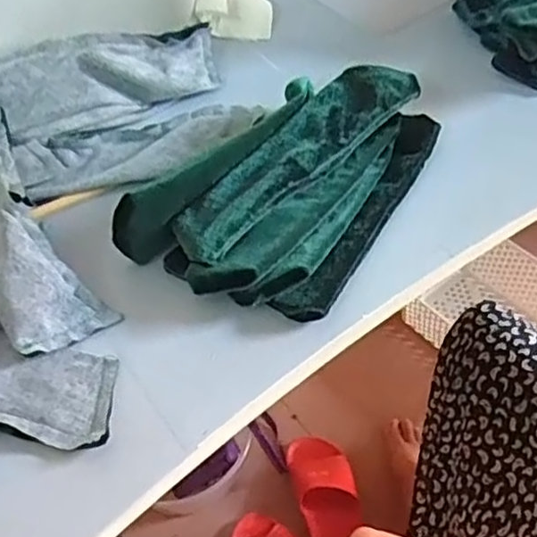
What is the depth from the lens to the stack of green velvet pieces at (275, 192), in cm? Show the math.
Edges: (136, 264), (415, 75)
Physical size parallel to the image plane ~ 18.5 cm
Size in pixels = sqrt((415 - 136)**2 + (264 - 75)**2) = 337 px
Focal length ~ 670 px
Distance from the camera = focal length * physical size / size in pixels = 670 * 18.5 / 337 = 36.8 cm
